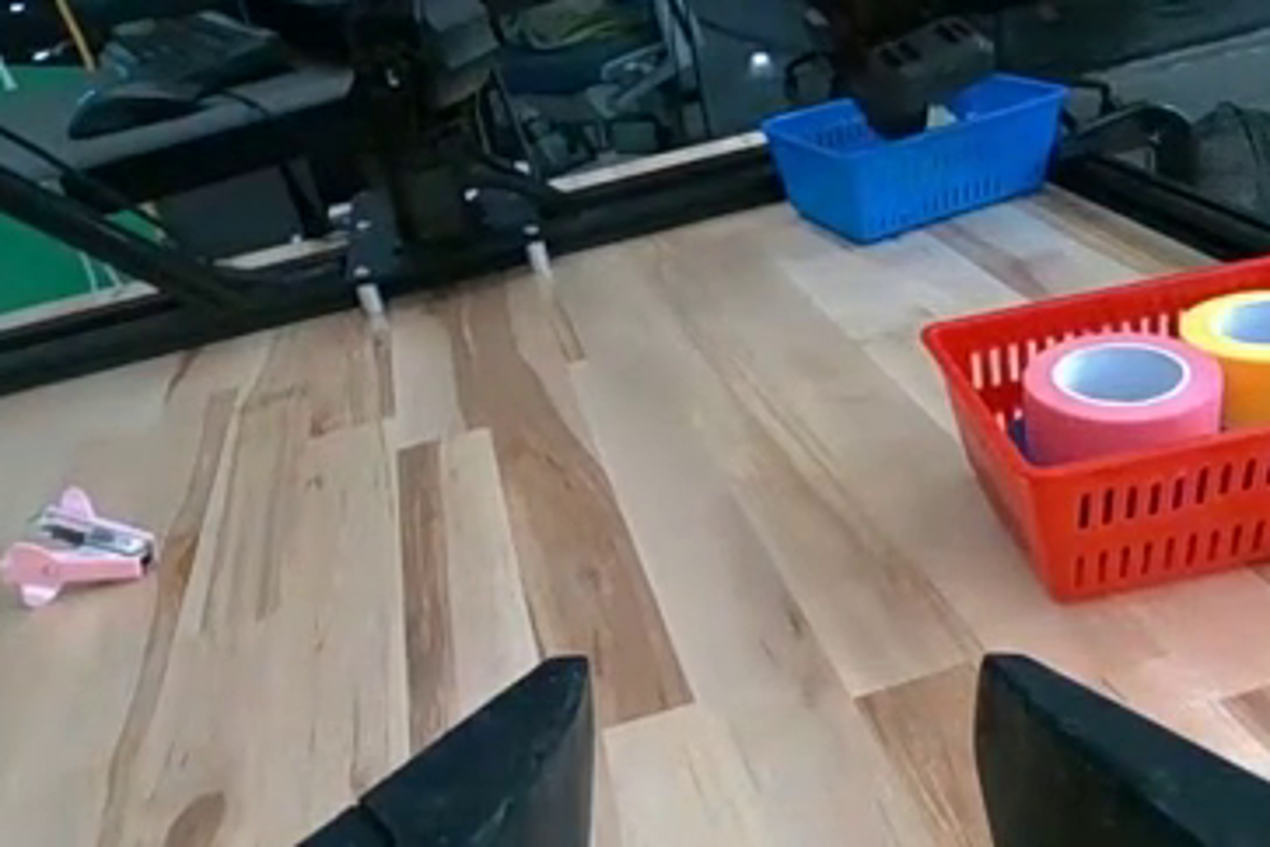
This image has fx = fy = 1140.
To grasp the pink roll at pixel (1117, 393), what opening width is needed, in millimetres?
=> Somewhere near 59 mm.
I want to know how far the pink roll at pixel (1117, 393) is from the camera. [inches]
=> Around 14.3 in.
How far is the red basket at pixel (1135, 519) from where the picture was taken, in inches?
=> I'd estimate 13.3 in.
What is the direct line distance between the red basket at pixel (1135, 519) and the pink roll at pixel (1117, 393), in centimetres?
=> Approximately 4.8 cm.
